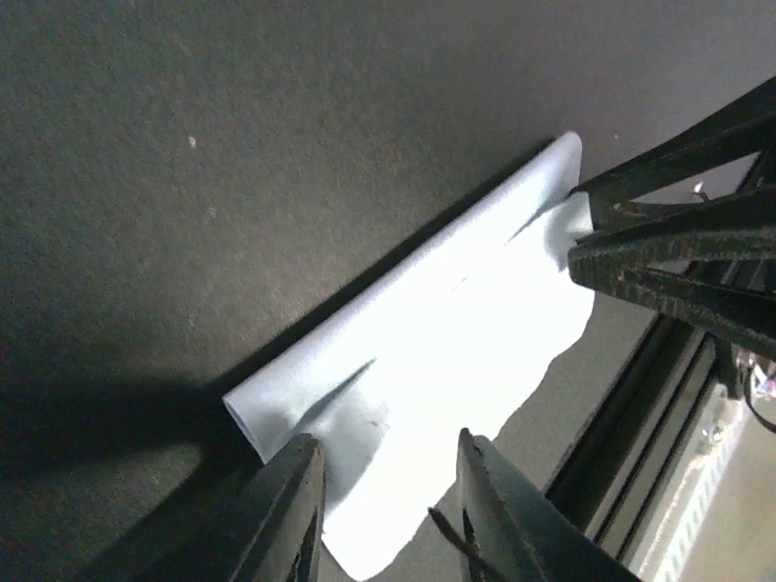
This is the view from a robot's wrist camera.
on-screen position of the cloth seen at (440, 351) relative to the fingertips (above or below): above
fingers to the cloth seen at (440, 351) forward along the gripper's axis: 4 cm
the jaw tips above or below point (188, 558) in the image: above
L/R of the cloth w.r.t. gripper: right
